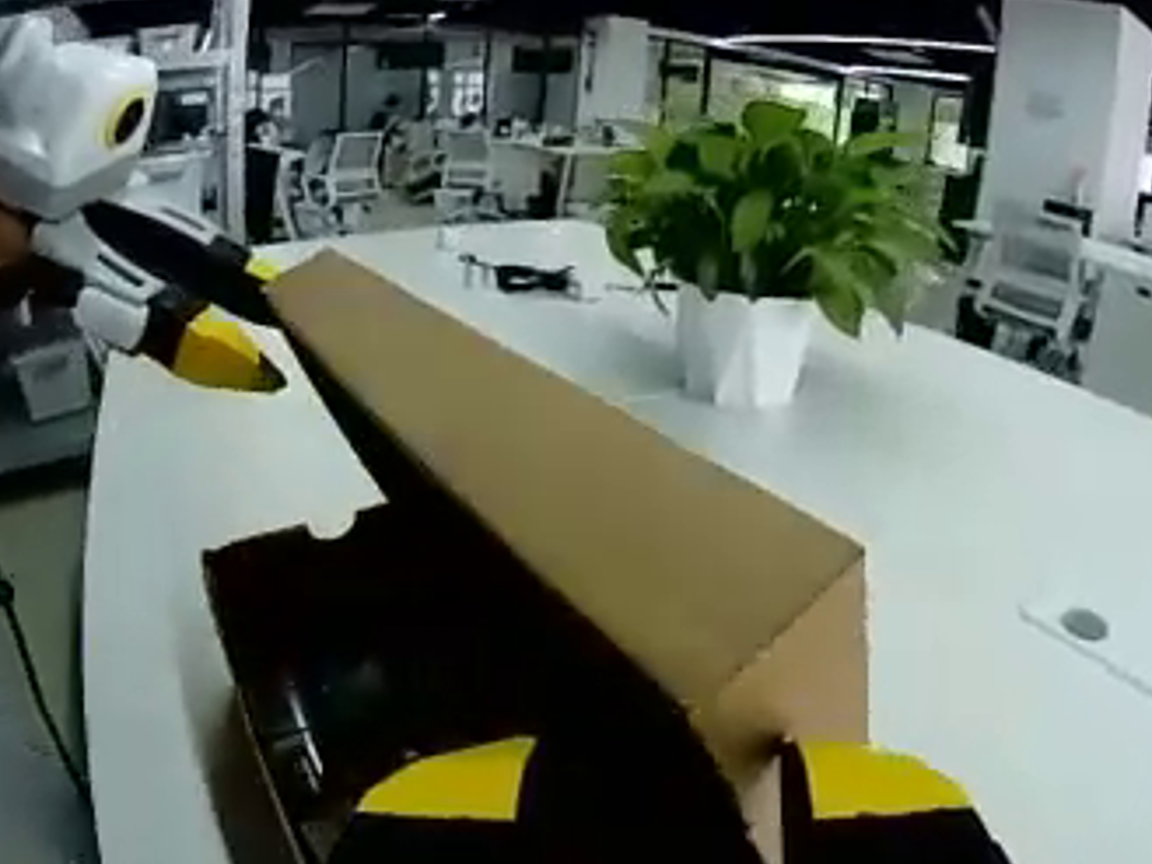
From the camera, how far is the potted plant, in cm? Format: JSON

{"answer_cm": 69.4}

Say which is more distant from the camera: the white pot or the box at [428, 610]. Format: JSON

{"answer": "white pot"}

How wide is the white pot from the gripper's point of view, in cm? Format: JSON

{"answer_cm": 13.6}

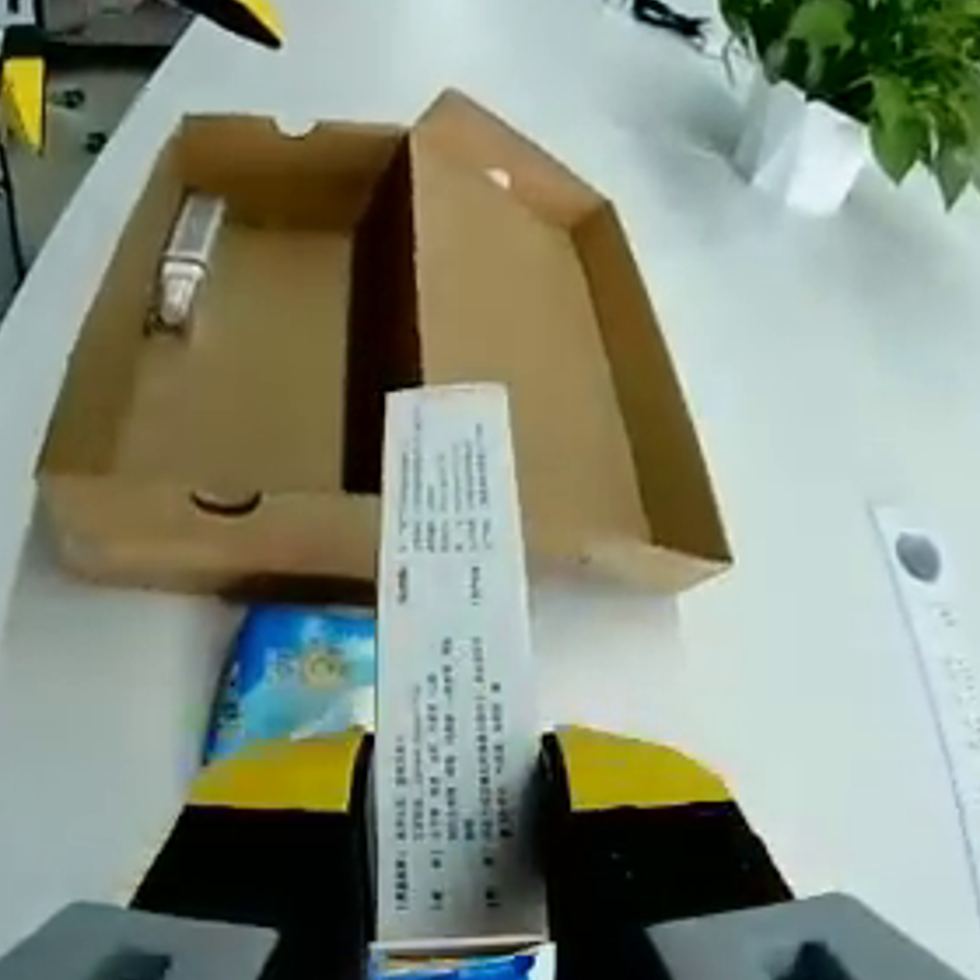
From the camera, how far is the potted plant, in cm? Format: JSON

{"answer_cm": 54.2}

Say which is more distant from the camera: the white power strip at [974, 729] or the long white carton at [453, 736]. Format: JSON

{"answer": "white power strip"}

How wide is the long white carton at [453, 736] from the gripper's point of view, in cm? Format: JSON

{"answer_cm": 2.6}

